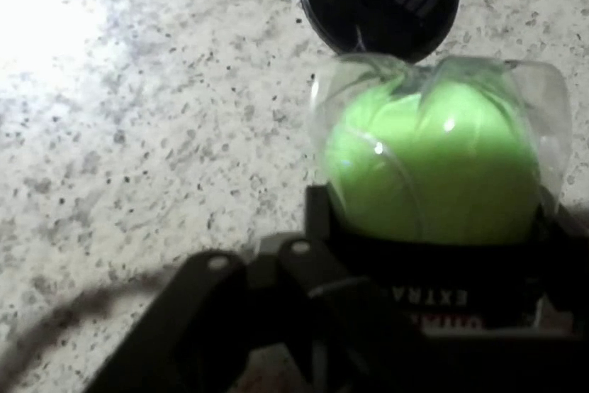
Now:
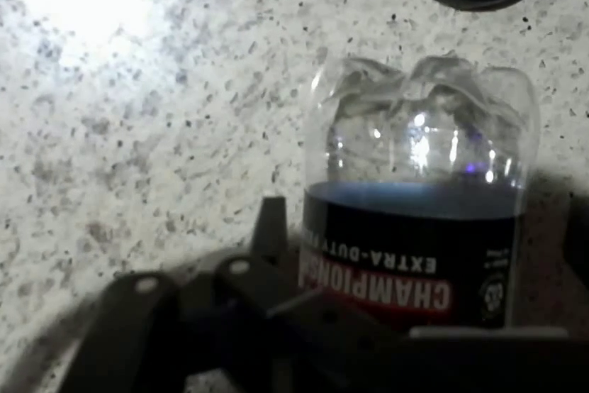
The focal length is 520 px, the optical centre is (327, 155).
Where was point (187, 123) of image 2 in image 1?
[126, 179]
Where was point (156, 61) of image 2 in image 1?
[95, 124]
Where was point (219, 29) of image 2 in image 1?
[153, 92]
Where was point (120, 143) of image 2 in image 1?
[62, 201]
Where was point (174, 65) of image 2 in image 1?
[112, 127]
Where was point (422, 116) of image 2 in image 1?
moved
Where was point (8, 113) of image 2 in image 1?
out of view
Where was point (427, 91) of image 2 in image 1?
moved
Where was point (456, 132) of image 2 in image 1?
moved
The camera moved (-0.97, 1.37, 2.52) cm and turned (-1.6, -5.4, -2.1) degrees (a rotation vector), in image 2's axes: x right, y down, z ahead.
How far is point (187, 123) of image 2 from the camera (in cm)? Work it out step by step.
In image 1: (126, 179)
Lens distortion: small
Without the rotation = (126, 179) rotated by (1.6, 5.4, 2.1) degrees = (180, 158)
Disparity in y = 158 − 123 = 35 px
Pixels from centre = 158 − 155 = 3 px
Depth = (focal length × move down − pixels from centre × move ahead) / disparity = (520 × 1.37 − 3 × 2.52) / 35 = (712.4 − 7.56) / 35 = 704.84 / 35 = 20.1 cm
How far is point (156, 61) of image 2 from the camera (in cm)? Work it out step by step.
In image 1: (95, 124)
Lens distortion: small
Without the rotation = (95, 124) rotated by (1.6, 5.4, 2.1) degrees = (153, 103)
Disparity in y = 103 − 61 = 42 px
Pixels from centre = 103 − 155 = -52 px
Depth = (focal length × move down − pixels from centre × move ahead) / disparity = (520 × 1.37 − (-52) × 2.52) / 42 = (712.4 − (-131.04)) / 42 = 843.44 / 42 = 20.1 cm
